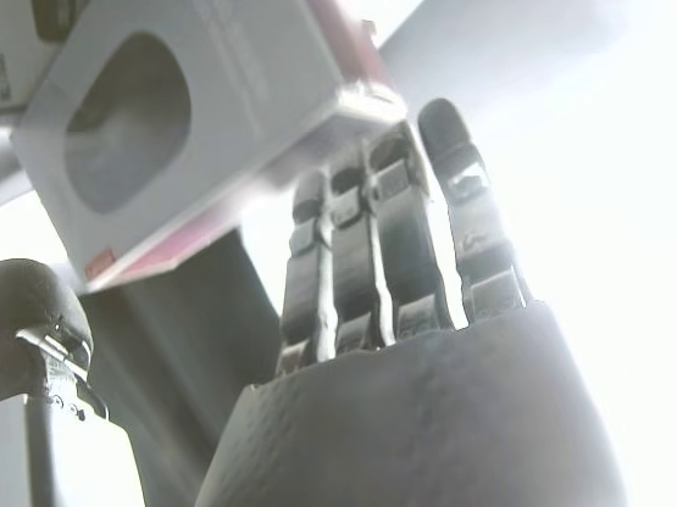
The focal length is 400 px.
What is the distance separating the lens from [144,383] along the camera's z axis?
34.95 inches

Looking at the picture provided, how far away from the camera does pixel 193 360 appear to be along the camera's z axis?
86.0cm

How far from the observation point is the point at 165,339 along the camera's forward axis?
867 millimetres

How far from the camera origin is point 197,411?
2.860 feet

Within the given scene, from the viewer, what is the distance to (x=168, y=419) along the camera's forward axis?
2.908 ft

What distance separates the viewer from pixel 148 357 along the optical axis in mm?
878

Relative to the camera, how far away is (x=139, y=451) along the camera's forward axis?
0.909 metres

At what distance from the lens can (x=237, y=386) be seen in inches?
33.43

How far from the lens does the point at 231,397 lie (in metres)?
0.855

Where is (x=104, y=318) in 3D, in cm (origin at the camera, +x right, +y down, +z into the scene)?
(-51.7, 14.5, 88.6)
